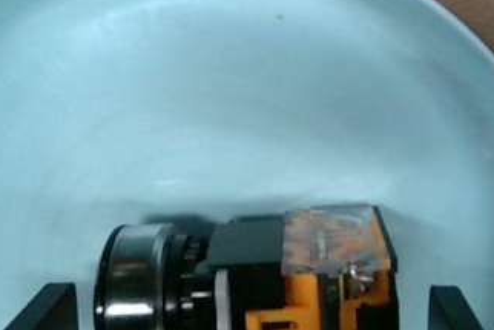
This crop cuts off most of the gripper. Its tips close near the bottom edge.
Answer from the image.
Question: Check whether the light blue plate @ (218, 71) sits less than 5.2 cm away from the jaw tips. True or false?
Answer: false

